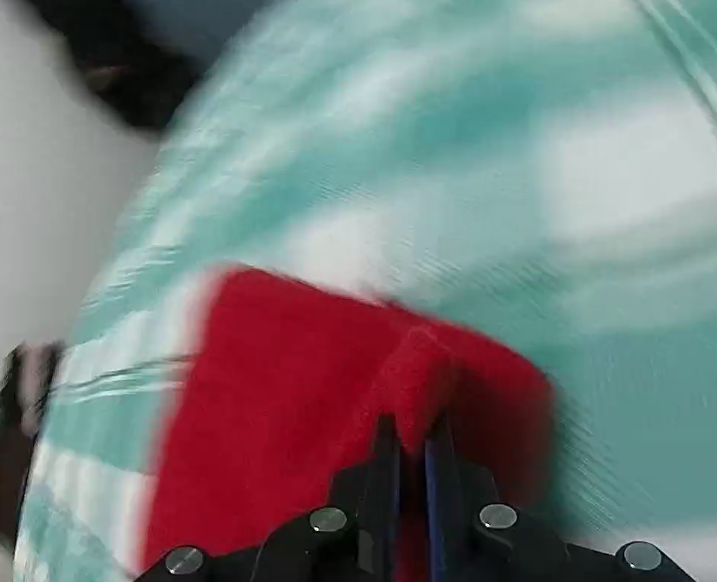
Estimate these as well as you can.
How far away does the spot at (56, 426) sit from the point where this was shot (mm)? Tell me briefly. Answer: The range from the camera to the spot at (56, 426) is 556 millimeters.
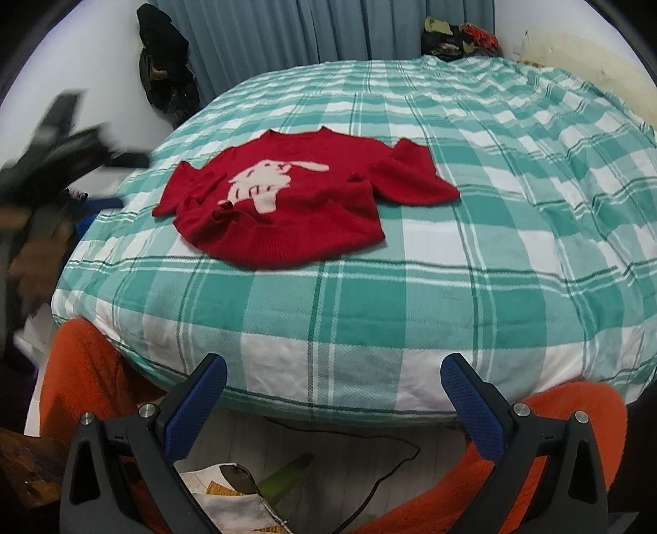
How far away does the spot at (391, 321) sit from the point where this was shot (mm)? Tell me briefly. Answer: The range from the camera to the spot at (391, 321) is 246 millimeters.
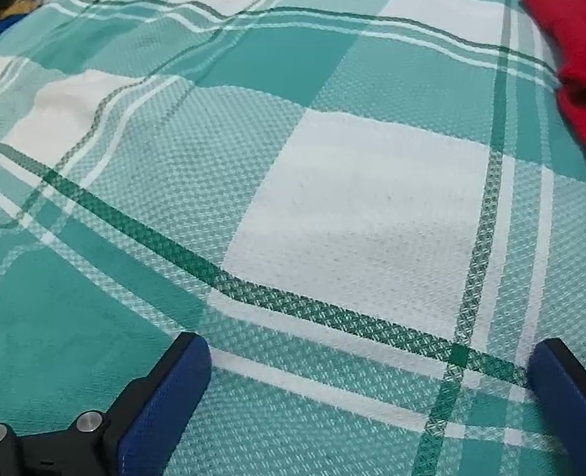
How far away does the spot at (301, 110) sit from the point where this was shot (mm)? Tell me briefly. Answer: The range from the camera to the spot at (301, 110) is 148 millimeters.
